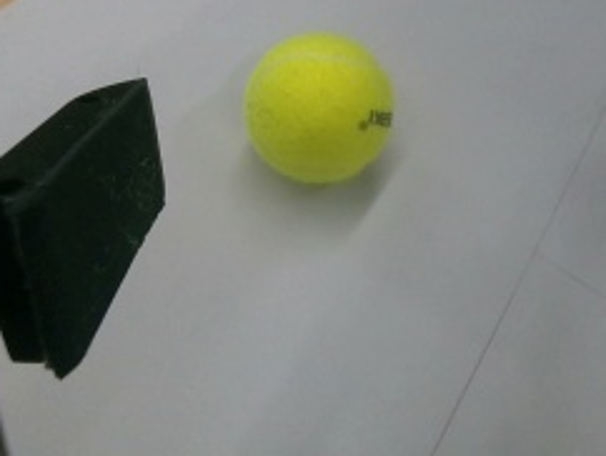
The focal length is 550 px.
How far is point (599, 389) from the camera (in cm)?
22.9
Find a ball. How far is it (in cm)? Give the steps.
Position in the image: (319, 106)
Endpoints: (318, 33), (318, 184)
Span in the image = 184 - 33 = 151 px
Actual span ≈ 6.3 cm
Distance from the camera = focal length · actual span / span in the image = 550 · 6.3 / 151 = 22.9 cm
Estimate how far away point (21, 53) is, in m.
0.276
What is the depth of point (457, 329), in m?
0.233
